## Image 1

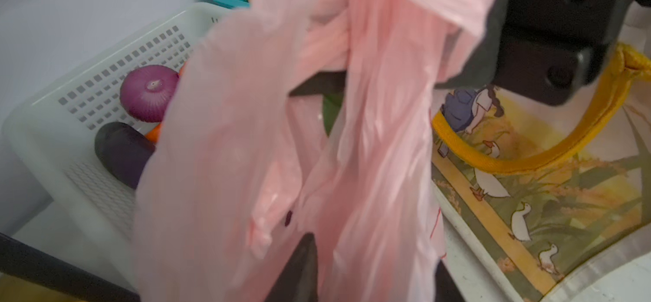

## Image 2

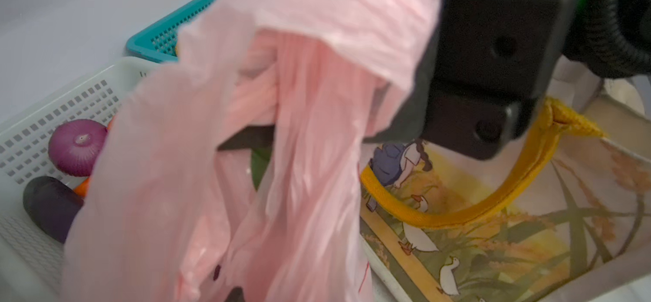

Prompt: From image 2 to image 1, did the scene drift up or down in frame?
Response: up

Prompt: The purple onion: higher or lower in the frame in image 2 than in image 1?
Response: lower

